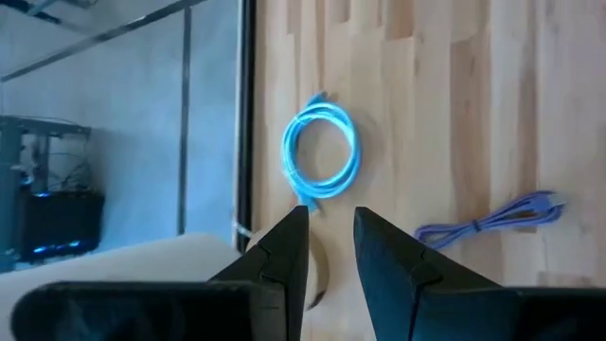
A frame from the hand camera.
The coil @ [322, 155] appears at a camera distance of 475mm.
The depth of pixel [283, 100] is 518mm.
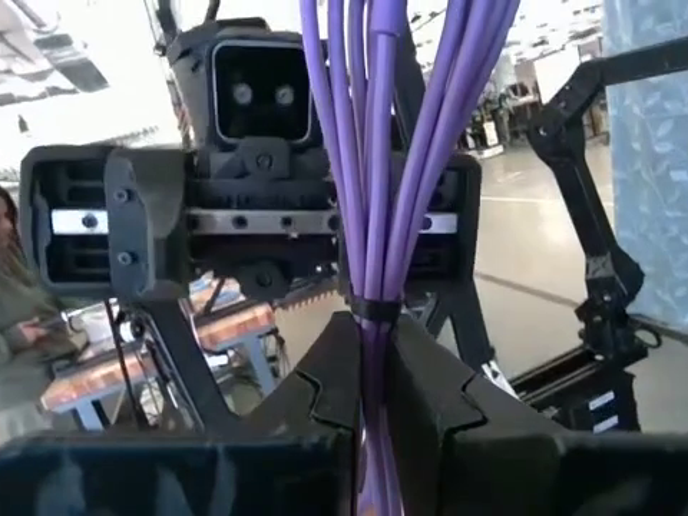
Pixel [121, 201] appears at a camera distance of 172mm.
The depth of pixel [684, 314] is 2424mm.
